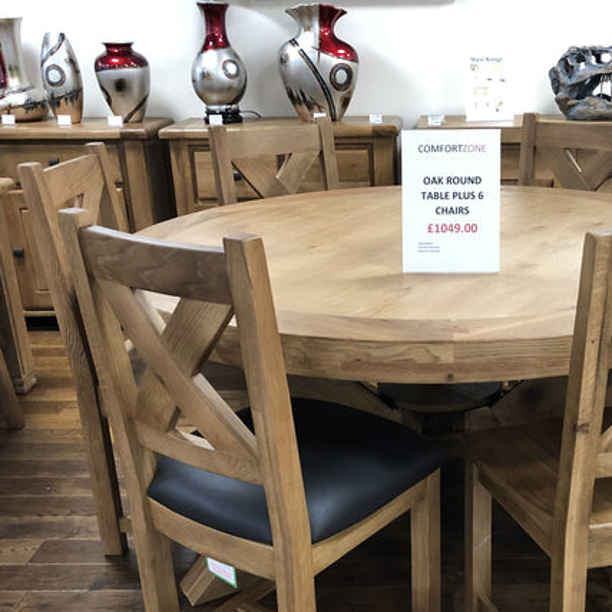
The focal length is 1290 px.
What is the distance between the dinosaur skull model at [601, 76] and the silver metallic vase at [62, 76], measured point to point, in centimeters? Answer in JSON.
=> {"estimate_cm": 183.3}
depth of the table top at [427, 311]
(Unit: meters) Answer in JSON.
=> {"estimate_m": 2.521}
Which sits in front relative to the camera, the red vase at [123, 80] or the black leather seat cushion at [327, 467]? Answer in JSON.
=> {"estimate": "black leather seat cushion"}
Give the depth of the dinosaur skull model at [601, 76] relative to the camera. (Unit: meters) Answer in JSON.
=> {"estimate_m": 4.323}
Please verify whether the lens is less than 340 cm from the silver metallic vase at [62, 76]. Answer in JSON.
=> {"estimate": false}
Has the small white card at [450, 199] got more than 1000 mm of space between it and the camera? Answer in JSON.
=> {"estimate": true}
